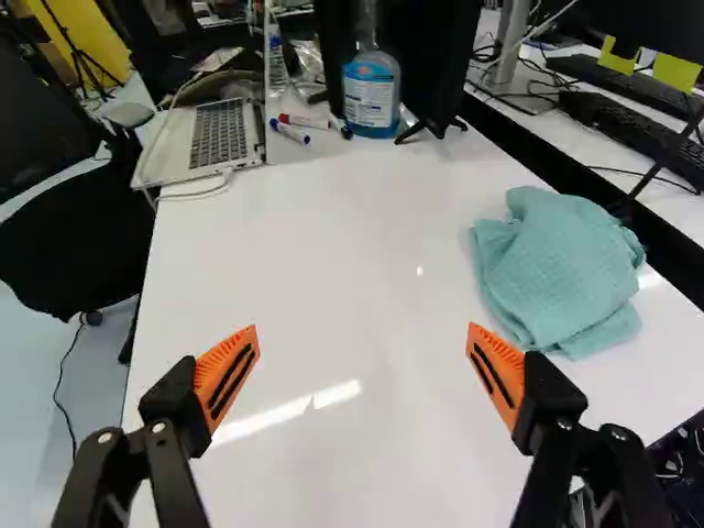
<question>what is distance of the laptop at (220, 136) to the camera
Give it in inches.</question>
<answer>Roughly 21 inches from the viewpoint.</answer>
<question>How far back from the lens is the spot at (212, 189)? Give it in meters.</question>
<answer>Close to 0.43 meters.</answer>
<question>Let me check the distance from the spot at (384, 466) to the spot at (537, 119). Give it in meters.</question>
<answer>Somewhere around 0.67 meters.</answer>
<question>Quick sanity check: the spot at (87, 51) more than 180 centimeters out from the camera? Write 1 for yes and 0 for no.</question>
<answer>1</answer>
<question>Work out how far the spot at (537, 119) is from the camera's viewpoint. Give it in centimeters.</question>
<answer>Roughly 54 centimeters.</answer>
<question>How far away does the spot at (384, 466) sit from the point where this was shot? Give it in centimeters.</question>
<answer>Estimated at 21 centimeters.</answer>
